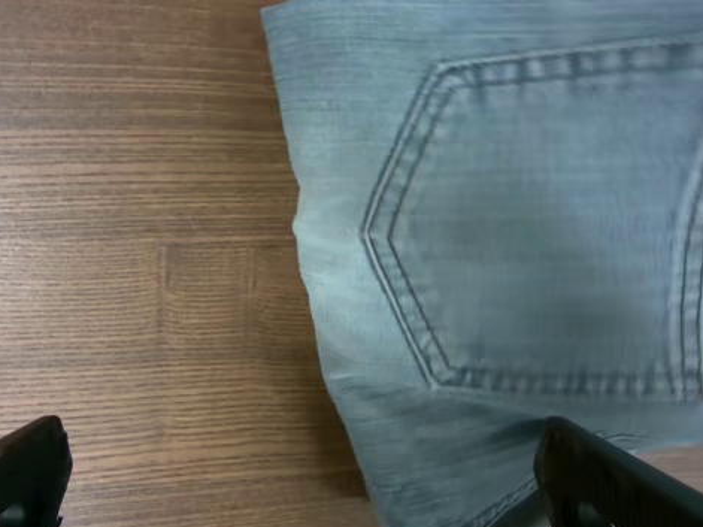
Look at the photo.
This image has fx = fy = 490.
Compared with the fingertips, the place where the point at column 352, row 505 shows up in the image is lower.
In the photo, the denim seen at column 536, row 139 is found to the right of the gripper.
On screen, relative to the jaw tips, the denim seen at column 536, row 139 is higher.
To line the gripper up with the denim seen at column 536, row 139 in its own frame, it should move 0.108 m to the right and 0.028 m up.
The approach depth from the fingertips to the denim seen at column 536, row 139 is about 0.159 m.
